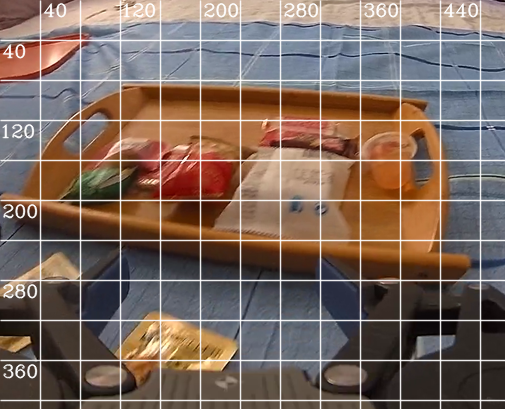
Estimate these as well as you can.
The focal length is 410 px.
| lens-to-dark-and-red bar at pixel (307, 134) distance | 38 cm. |
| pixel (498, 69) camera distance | 54 cm. |
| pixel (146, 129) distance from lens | 44 cm. |
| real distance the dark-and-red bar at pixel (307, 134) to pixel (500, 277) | 22 cm. |
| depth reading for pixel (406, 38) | 67 cm. |
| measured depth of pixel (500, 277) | 25 cm. |
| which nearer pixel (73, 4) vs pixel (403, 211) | Pixel (403, 211). |
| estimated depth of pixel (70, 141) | 42 cm. |
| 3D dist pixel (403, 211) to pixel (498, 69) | 42 cm. |
